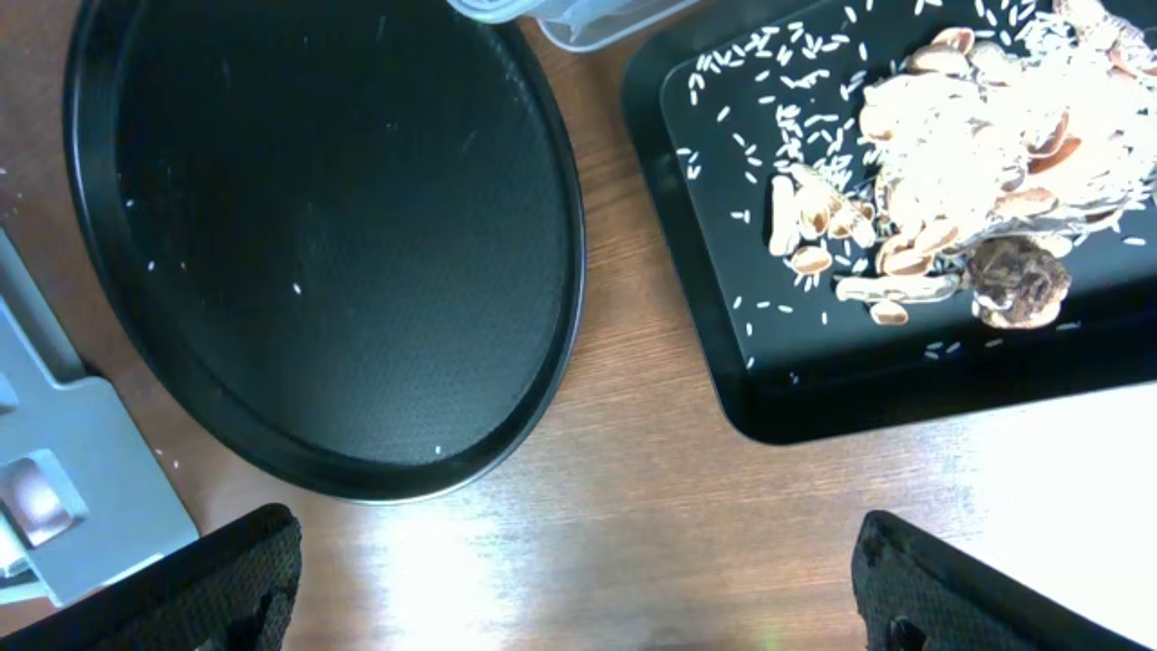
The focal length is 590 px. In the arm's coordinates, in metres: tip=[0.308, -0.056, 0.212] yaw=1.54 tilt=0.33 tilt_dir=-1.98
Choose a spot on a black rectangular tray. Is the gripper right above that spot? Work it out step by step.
Black rectangular tray: at (841, 378)
Where the gripper would land: (707, 272)
Offset right in the image ≈ 0.069 m
Offset up in the image ≈ -0.050 m
Image right, in the arm's axes = (cos(yaw), sin(yaw)) = (cos(1.54), sin(1.54)) = (0.031, 1.000)
Image up, in the arm's axes = (-sin(yaw), cos(yaw)) = (-1.000, 0.031)
Move = offset right * image right + offset up * image up = 0.069 * (0.031, 1.000) + (-0.050) * (-1.000, 0.031) = (0.052, 0.067) m
Target = tip + move = (0.308, -0.056) + (0.052, 0.067) = (0.360, 0.011) m
Length of the move = sqrt(0.052^2 + 0.067^2) = 0.085 m
Lined up (within 0.02 m)? 0.085 >= 0.02, so no
